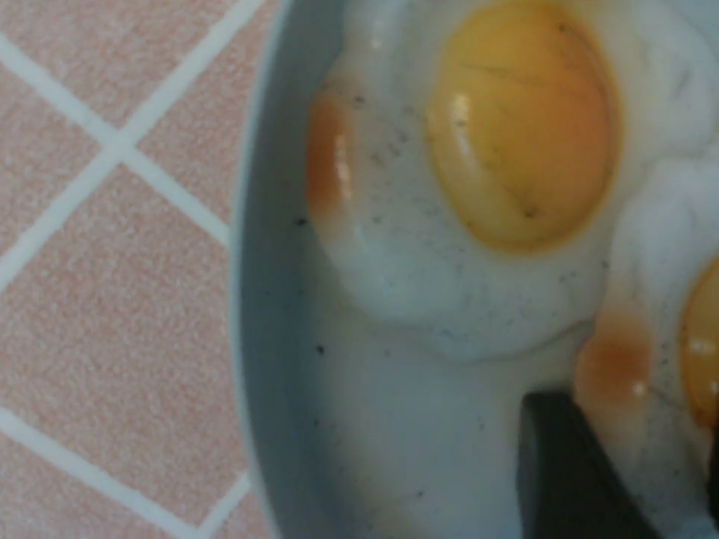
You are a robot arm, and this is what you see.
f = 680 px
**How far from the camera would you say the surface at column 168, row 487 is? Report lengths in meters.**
0.12 meters

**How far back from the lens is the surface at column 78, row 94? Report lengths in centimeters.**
11 centimeters

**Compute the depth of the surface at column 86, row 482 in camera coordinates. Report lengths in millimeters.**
117 millimeters

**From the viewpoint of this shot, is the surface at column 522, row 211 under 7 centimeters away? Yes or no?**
no

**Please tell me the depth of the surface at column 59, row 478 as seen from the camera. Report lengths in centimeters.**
12 centimeters

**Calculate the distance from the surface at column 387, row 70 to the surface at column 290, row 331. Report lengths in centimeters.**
4 centimeters

